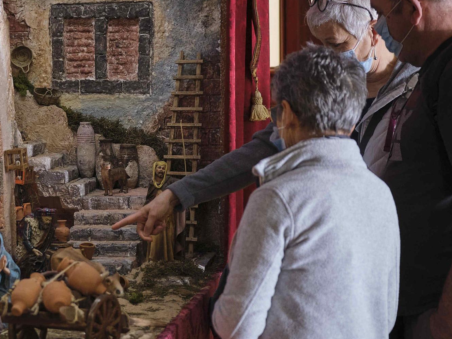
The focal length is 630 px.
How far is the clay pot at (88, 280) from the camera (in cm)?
248.4
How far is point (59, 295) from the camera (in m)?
2.371
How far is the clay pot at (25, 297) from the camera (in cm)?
236.5
